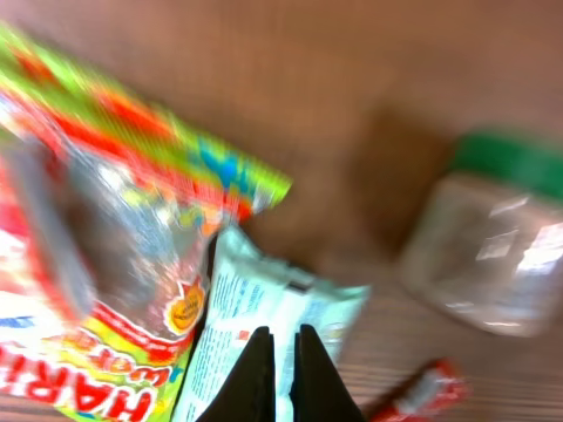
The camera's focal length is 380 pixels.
What's the z-distance of the surface at (374, 375) from the camera?
Answer:
24.0 centimeters
I need to know: is the surface at (201, 258) nearer the camera than the surface at (61, 266) is?
Answer:
no
If you measured from the camera, would the surface at (162, 326) or the surface at (416, 340) be closer?
Answer:
the surface at (162, 326)
Give me the range from the camera to the surface at (109, 306).
Answer:
16.8 centimeters
Not the pixel distance, the real one: how far is the surface at (197, 308) from the surface at (61, 266)?
Answer:
6.2 centimeters
What depth does the camera see the surface at (197, 308) at?
Answer:
17.8 centimeters
Please determine how far apart the surface at (201, 258) and the surface at (109, 306) are.
Answer:
4.5 centimeters
